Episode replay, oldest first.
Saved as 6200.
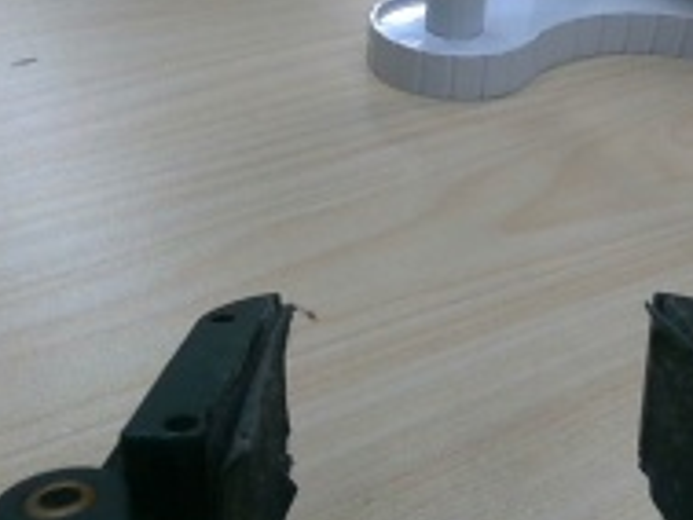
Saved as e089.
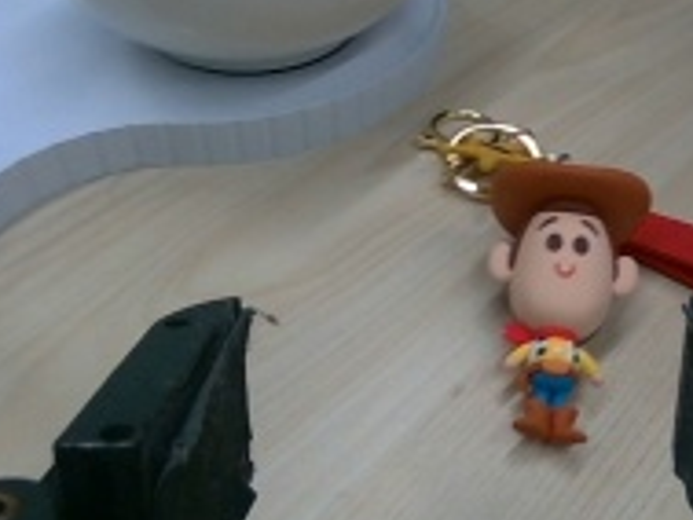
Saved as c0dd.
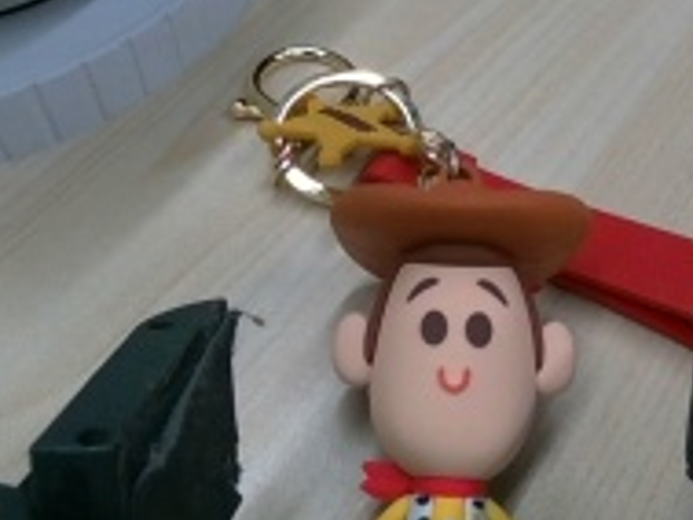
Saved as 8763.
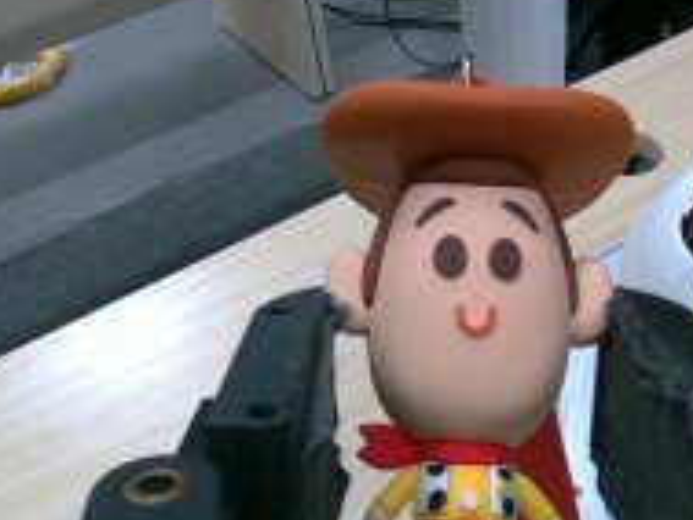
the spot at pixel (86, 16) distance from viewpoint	1.498m.
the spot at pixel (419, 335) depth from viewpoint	0.079m.
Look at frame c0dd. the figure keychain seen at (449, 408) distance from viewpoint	0.106m.
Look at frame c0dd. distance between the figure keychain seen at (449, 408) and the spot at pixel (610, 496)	0.034m.
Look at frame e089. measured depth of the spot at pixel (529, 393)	0.176m.
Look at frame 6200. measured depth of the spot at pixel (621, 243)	0.199m.
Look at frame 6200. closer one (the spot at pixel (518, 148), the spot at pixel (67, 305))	The spot at pixel (67, 305).
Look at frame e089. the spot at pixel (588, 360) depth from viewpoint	0.179m.
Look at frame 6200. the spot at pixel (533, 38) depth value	0.263m.
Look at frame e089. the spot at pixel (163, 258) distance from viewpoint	0.218m.
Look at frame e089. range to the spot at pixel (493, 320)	0.201m.
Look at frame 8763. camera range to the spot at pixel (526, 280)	0.078m.
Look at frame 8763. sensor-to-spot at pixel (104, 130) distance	1.915m.
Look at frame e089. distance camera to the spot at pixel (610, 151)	0.251m.
